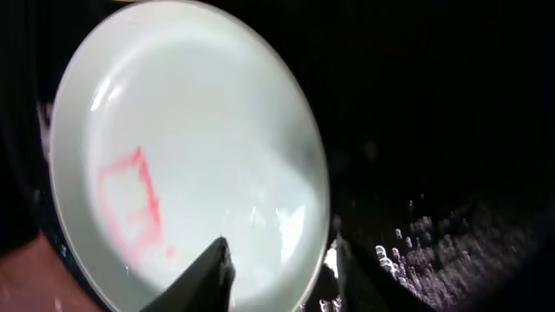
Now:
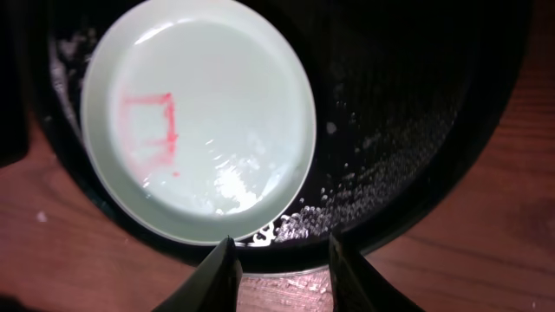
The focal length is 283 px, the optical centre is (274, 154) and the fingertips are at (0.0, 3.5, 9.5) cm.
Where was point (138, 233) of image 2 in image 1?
out of view
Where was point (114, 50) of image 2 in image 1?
[75, 115]
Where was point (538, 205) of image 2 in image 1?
out of view
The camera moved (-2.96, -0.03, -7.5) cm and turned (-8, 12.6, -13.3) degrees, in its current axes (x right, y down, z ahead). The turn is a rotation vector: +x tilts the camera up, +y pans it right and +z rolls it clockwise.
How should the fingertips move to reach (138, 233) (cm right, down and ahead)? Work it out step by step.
Match in image 1: out of view, so can't triangulate
Estimated depth ~ 24.4 cm
Right of the camera ~ -11.9 cm
Down from the camera ~ 6.9 cm
Offset = (right, down, depth) - fingertips = (-11.9, 6.9, 24.4) - (0.0, 3.5, 9.5) = (-11.9, 3.4, 14.9) cm
If I closed now, would that point be between the fingertips? no
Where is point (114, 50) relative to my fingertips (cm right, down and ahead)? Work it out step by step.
Match in image 1: (75, 115)
Lens distortion: small
With the camera's turn undone = (75, 115) rotated by (8, -12.6, 13.3) degrees = (-25, -5)
Disparity in x = -25 - 114 = -139 px
Pixels from centre = -25 - 274 = -299 px
Depth = (focal length * move right - pixels from centre * move ahead) / disparity = (283 * (-2.96) - (-299) * (-7.5)) / (-139) = (-837.68 - 2242.5) / (-139) = -3080.18 / (-139) = 22.2 cm
Right of the camera ~ -12.8 cm
Down from the camera ~ -8.3 cm
Offset = (right, down, depth) - fingertips = (-12.8, -8.3, 22.2) - (0.0, 3.5, 9.5) = (-12.8, -11.8, 12.7) cm
If I closed now, would that point be between the fingertips? no
